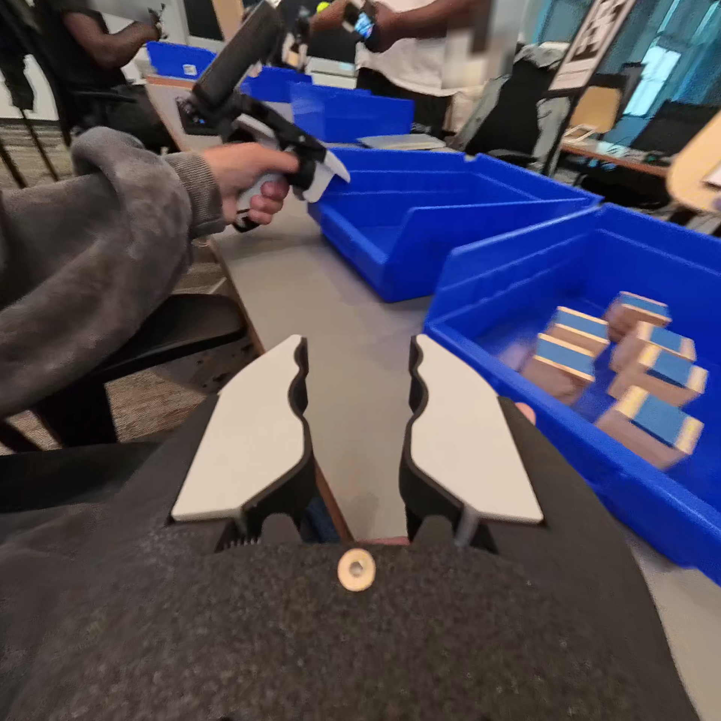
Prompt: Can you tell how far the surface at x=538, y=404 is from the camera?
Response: approximately 178 millimetres

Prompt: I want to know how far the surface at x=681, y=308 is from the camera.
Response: approximately 320 millimetres

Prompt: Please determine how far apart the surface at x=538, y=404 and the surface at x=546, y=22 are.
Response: approximately 7039 millimetres

